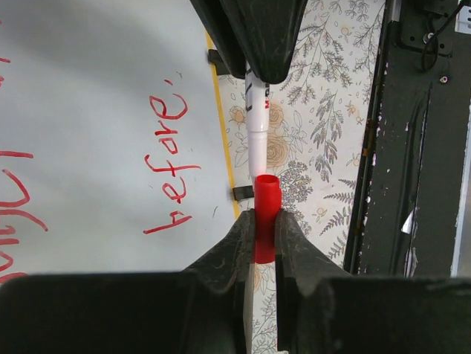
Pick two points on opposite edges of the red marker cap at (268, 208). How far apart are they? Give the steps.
Physical size: about 3.8 cm
Opposite edges: (268, 174), (268, 262)
Size in pixels = 262 - 174 = 88 px
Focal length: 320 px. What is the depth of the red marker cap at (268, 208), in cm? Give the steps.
Depth = focal length * physical size / size in pixels = 320 * 3.8 / 88 = 13.8 cm
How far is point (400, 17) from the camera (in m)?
0.395
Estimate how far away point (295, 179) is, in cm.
37.2
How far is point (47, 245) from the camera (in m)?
0.189
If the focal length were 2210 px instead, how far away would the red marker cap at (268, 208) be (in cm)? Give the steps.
Depth = focal length * physical size / size in pixels = 2210 * 3.8 / 88 = 95.4 cm
